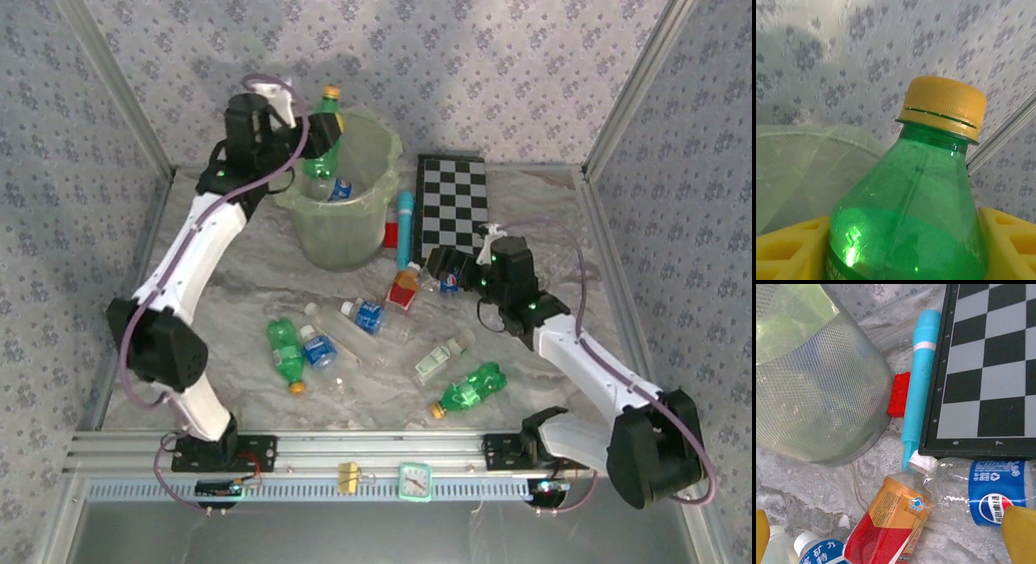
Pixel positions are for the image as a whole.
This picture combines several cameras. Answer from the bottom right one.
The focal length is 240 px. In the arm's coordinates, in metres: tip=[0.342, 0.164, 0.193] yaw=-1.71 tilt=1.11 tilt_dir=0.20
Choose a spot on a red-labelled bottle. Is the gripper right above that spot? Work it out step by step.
Red-labelled bottle: at (888, 527)
Spot straight below the gripper: (993, 551)
Gap right in the image: about -0.075 m
Gap up in the image: about 0.022 m
Image right, in the arm's axes = (cos(yaw), sin(yaw)) = (cos(-1.71), sin(-1.71)) = (-0.139, -0.990)
Image up, in the arm's axes = (-sin(yaw), cos(yaw)) = (0.990, -0.139)
Move = gap right * image right + gap up * image up = -0.075 * (-0.139, -0.990) + 0.022 * (0.990, -0.139) = (0.032, 0.071) m
Target = tip + move = (0.342, 0.164) + (0.032, 0.071) = (0.374, 0.235) m
Length of the move = sqrt(0.032^2 + 0.071^2) = 0.078 m
Lined up (within 0.02 m)? 0.078 >= 0.02, so no
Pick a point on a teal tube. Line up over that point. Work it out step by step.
Teal tube: at (922, 375)
Spot straight below the gripper: (993, 551)
Gap right in the image: about -0.028 m
Gap up in the image: about 0.203 m
Image right, in the arm's axes = (cos(yaw), sin(yaw)) = (cos(-1.71), sin(-1.71)) = (-0.139, -0.990)
Image up, in the arm's axes = (-sin(yaw), cos(yaw)) = (0.990, -0.139)
Move = gap right * image right + gap up * image up = -0.028 * (-0.139, -0.990) + 0.203 * (0.990, -0.139) = (0.205, 0.000) m
Target = tip + move = (0.342, 0.164) + (0.205, 0.000) = (0.547, 0.164) m
Length of the move = sqrt(0.205^2 + 0.000^2) = 0.205 m
Lined up to begin with (within 0.02 m)? 0.205 >= 0.02, so no
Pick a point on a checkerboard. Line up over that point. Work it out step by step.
Checkerboard: at (1010, 363)
Spot straight below the gripper: (993, 551)
Gap right in the image: about 0.067 m
Gap up in the image: about 0.161 m
Image right, in the arm's axes = (cos(yaw), sin(yaw)) = (cos(-1.71), sin(-1.71)) = (-0.139, -0.990)
Image up, in the arm's axes = (-sin(yaw), cos(yaw)) = (0.990, -0.139)
Move = gap right * image right + gap up * image up = 0.067 * (-0.139, -0.990) + 0.161 * (0.990, -0.139) = (0.150, -0.089) m
Target = tip + move = (0.342, 0.164) + (0.150, -0.089) = (0.492, 0.075) m
Length of the move = sqrt(0.150^2 + (-0.089)^2) = 0.174 m
Lined up to begin with (within 0.02 m)? 0.174 >= 0.02, so no
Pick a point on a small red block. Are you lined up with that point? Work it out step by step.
Small red block: at (899, 393)
Spot straight below the gripper: (993, 551)
Gap right in the image: about -0.070 m
Gap up in the image: about 0.201 m
Image right, in the arm's axes = (cos(yaw), sin(yaw)) = (cos(-1.71), sin(-1.71)) = (-0.139, -0.990)
Image up, in the arm's axes = (-sin(yaw), cos(yaw)) = (0.990, -0.139)
Move = gap right * image right + gap up * image up = -0.070 * (-0.139, -0.990) + 0.201 * (0.990, -0.139) = (0.209, 0.041) m
Target = tip + move = (0.342, 0.164) + (0.209, 0.041) = (0.551, 0.205) m
Length of the move = sqrt(0.209^2 + 0.041^2) = 0.213 m
Lined up (within 0.02 m)? 0.213 >= 0.02, so no
